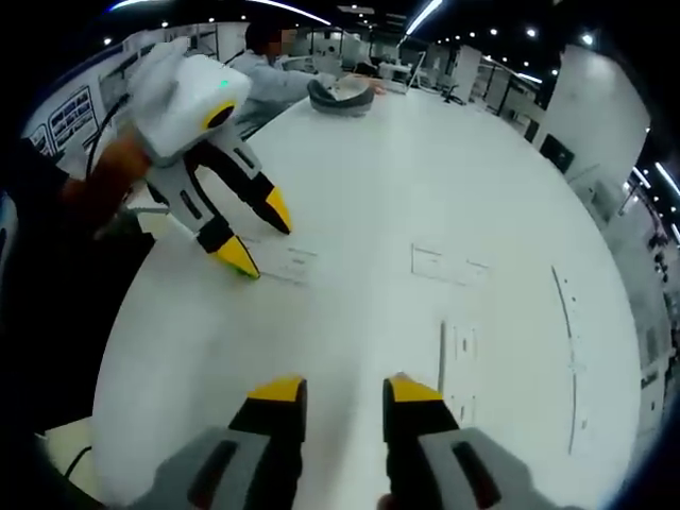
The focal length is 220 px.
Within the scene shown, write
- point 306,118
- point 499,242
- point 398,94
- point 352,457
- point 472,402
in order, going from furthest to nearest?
point 398,94, point 306,118, point 499,242, point 472,402, point 352,457

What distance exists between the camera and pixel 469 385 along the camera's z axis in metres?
0.15

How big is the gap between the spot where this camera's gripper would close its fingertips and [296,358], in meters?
0.06

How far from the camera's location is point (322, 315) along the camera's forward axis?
18.2cm

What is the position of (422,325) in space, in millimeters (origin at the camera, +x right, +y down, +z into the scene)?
(69, 49, 183)

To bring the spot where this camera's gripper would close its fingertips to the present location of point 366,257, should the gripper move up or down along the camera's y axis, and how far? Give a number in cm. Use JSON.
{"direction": "up", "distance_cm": 6.7}

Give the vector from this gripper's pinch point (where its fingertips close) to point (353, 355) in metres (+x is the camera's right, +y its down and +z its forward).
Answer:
(-0.003, 0.011, 0.037)

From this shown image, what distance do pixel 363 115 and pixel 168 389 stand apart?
0.63 metres

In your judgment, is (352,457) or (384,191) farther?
(384,191)

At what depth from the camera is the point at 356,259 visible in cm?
21.6

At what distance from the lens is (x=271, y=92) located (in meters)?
0.67

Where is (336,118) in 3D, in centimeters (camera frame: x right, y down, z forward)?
(-1.5, -35.1, 43.7)

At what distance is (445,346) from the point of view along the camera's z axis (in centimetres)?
17.3

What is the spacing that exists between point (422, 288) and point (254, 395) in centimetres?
17.1

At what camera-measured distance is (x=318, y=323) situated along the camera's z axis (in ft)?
0.58

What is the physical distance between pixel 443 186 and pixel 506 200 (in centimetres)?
15.1

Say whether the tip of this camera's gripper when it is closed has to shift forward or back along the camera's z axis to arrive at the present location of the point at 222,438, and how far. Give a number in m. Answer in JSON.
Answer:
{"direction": "back", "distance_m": 0.076}

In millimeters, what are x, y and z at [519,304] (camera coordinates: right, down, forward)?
(207, 41, 203)

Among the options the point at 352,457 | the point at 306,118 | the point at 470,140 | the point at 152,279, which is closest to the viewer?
the point at 352,457

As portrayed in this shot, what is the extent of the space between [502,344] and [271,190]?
27.0 centimetres

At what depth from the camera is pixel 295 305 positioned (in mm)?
184

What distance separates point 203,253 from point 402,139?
41.5 cm

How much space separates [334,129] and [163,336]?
17.70 inches

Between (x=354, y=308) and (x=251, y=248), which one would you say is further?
(x=251, y=248)

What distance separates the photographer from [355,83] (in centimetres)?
46.6

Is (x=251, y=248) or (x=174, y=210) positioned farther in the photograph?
(x=251, y=248)

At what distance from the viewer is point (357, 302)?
7.51 inches
